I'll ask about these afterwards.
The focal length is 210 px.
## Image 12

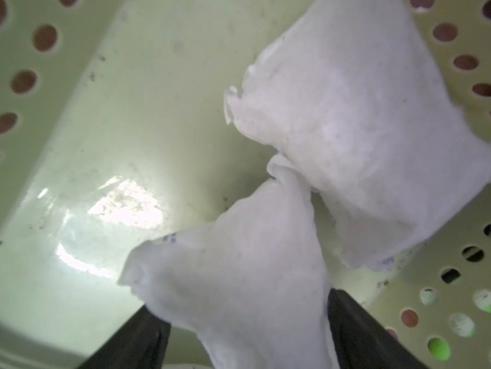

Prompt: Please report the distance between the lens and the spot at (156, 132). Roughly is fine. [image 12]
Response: 10cm

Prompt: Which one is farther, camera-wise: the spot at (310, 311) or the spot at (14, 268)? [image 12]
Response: the spot at (14, 268)

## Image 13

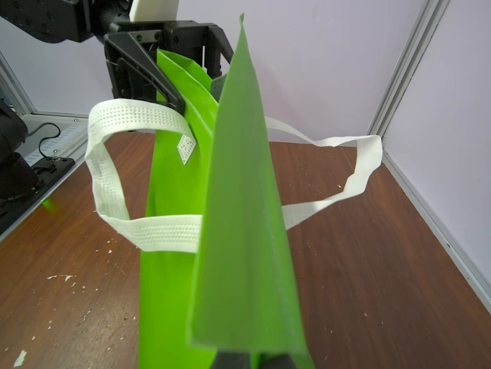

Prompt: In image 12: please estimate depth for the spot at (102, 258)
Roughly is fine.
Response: 11cm

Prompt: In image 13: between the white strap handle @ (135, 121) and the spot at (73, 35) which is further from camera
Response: the spot at (73, 35)

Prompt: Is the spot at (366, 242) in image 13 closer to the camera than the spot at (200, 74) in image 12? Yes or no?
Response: no

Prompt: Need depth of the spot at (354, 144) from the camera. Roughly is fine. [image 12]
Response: 8cm

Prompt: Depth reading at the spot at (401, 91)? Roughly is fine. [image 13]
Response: 52cm

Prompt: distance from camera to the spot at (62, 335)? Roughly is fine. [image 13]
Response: 23cm

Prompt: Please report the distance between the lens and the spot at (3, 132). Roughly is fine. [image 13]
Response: 32cm

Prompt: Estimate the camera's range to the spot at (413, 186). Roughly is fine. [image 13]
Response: 46cm

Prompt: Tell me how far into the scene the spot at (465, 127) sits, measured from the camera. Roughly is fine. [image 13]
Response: 36cm

